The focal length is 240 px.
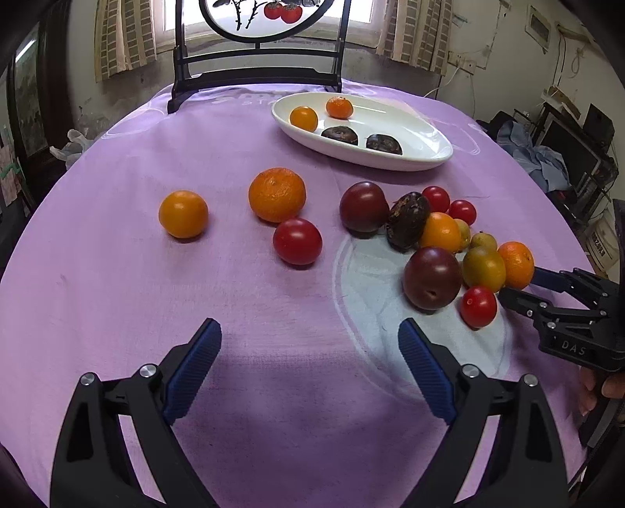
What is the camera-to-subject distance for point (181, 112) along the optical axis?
0.336 meters

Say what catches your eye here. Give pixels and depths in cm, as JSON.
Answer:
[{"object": "small orange fruit", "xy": [183, 214], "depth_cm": 14.9}, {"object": "dark wooden screen stand", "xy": [258, 74], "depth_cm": 39.3}, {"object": "small tomato", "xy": [298, 241], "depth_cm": 15.0}, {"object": "mandarin", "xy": [277, 194], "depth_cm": 16.8}]

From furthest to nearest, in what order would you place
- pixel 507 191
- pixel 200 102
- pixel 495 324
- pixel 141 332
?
1. pixel 200 102
2. pixel 507 191
3. pixel 495 324
4. pixel 141 332

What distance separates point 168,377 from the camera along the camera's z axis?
0.066m

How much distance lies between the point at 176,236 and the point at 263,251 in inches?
2.63

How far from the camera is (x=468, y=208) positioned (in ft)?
0.643

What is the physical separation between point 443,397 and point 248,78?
56.7 cm

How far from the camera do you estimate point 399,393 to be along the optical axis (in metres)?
0.113

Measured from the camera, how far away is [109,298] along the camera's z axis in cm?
12.7

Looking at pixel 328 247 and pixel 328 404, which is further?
pixel 328 247

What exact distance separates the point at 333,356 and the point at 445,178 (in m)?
0.269

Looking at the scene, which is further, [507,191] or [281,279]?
[507,191]

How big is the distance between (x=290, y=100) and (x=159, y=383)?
1.239 feet

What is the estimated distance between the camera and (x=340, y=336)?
0.134 m

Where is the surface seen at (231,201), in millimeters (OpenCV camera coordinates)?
(-67, -48, 197)

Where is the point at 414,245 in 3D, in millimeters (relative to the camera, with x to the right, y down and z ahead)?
(87, -10, 185)

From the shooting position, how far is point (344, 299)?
15.0 centimetres

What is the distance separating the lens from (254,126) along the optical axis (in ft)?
0.966
